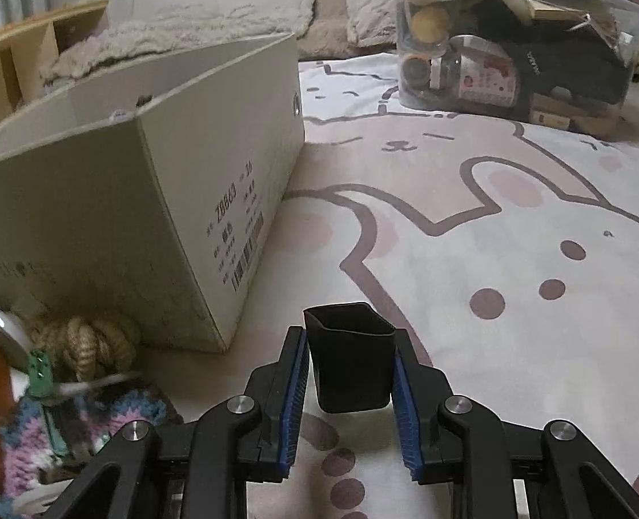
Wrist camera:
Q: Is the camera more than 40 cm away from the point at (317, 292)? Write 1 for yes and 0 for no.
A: 0
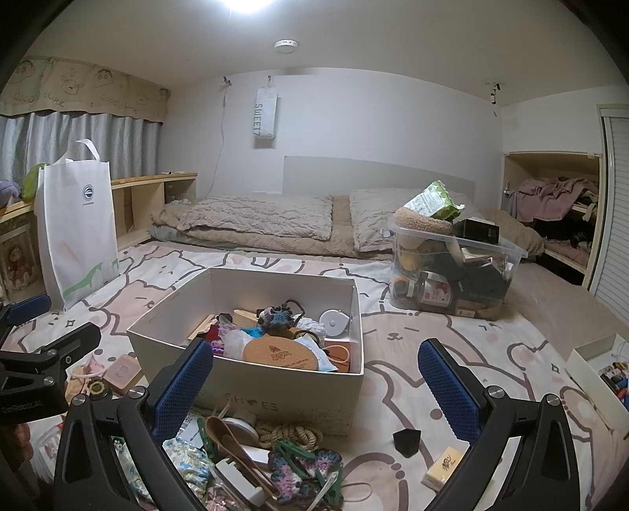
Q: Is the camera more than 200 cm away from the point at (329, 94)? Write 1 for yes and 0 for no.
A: 0
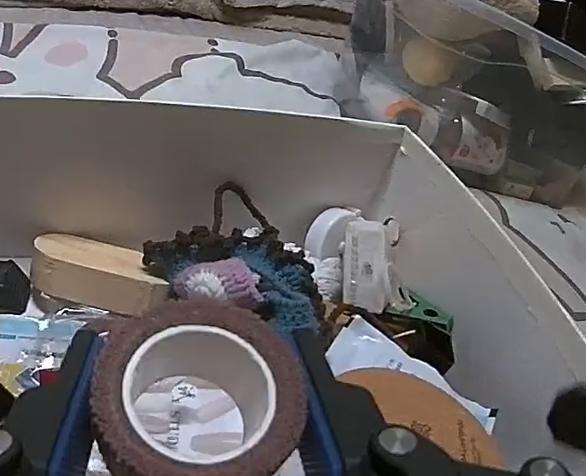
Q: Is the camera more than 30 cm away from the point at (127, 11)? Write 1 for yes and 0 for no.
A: 1
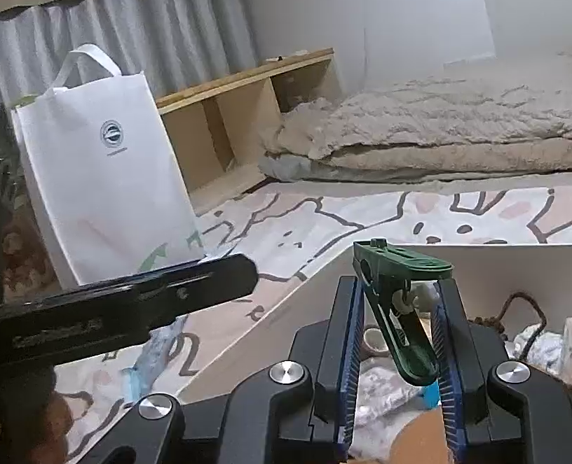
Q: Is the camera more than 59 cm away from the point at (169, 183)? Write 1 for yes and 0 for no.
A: 1
